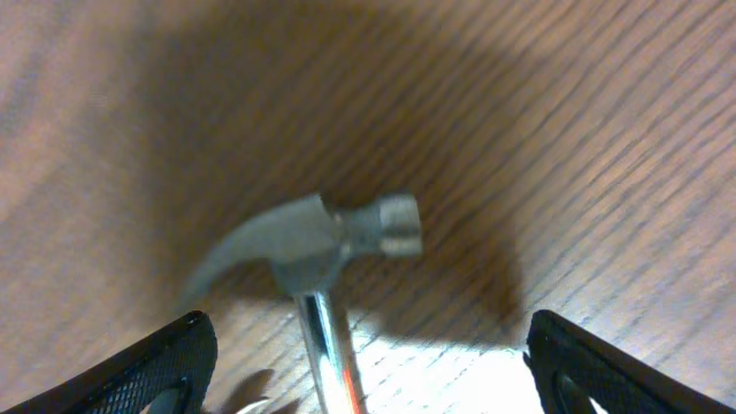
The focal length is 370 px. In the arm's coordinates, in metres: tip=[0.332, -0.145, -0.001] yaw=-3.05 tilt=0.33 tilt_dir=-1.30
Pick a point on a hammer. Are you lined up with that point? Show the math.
Hammer: pixel (307, 236)
Going straight down, the gripper lands at: (366, 324)
Error right in the picture ≈ -0.016 m
Error up in the picture ≈ 0.026 m
Picture right, in the arm's axes = (cos(yaw), sin(yaw)) = (cos(-3.05), sin(-3.05)) = (-0.996, -0.091)
Picture up, in the arm's axes = (-sin(yaw), cos(yaw)) = (0.091, -0.996)
Move = error right × picture right + error up × picture up = -0.016 × (-0.996, -0.091) + 0.026 × (0.091, -0.996) = (0.018, -0.024) m
New position = tip + move = (0.332, -0.145) + (0.018, -0.024) = (0.350, -0.169) m
Distance to move = √(0.018² + (-0.024)²) = 0.030 m
Lined up (within 0.02 m)? 0.030 ≥ 0.02, so no
